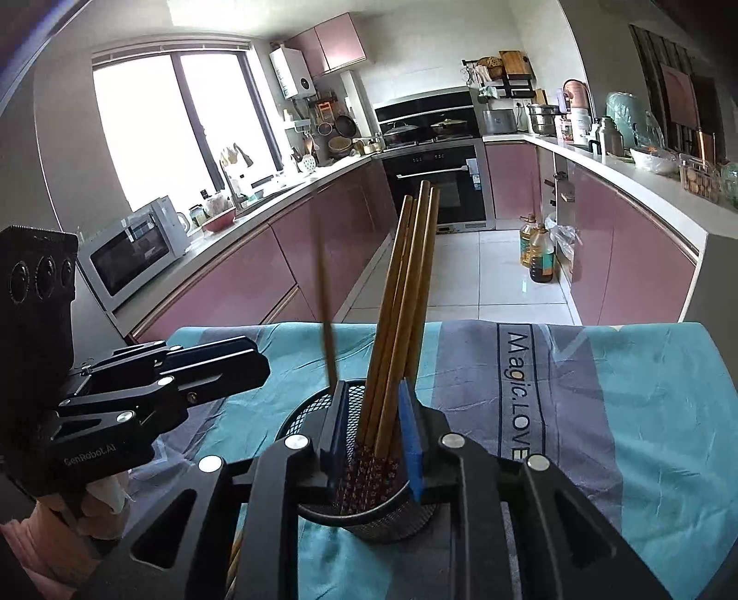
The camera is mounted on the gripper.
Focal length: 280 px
Depth to the point at <515, 315>, please.
=> ~4.3 ft
The point at <207, 514> and the point at <471, 111>: which of them is farther from the lens?
=> the point at <471, 111>
What's the distance to the point at <287, 212> from the camera position?
=> ~3.9 ft
Estimate the distance that separates the point at <185, 496> and the point at <359, 288>.
=> ~6.0 ft
